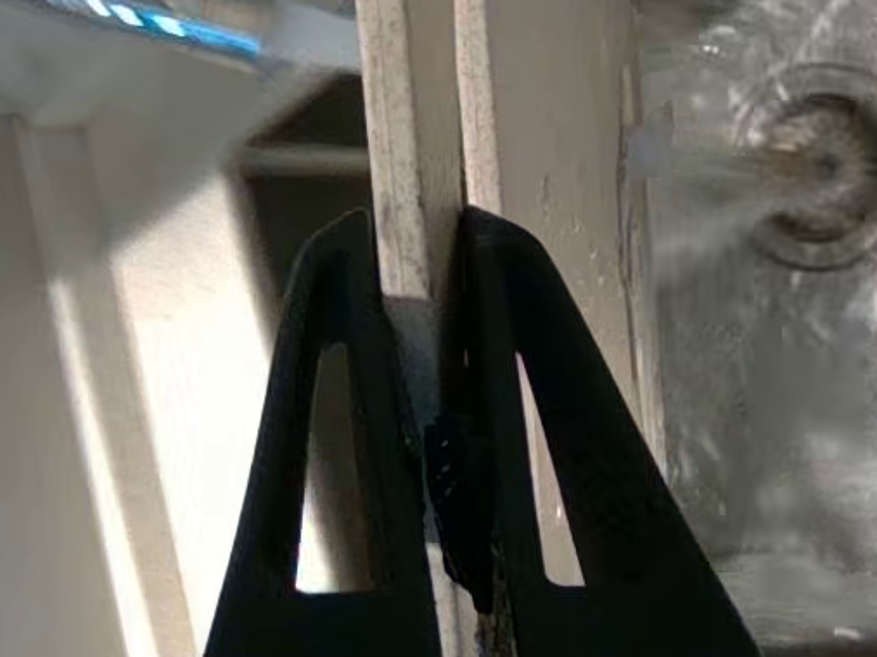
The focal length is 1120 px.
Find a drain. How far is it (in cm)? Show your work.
Position in the image: (815, 130)
Endpoints: (809, 65), (830, 268)
Apparent span = √((830 − 809)² + (268 − 65)²) = 204 px
Actual span ≈ 11.9 cm
Depth = focal length × actual span / apparent span = 1120 × 11.9 / 204 = 65.3 cm
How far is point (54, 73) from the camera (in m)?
0.761
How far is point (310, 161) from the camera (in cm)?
70.3
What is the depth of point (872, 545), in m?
0.629
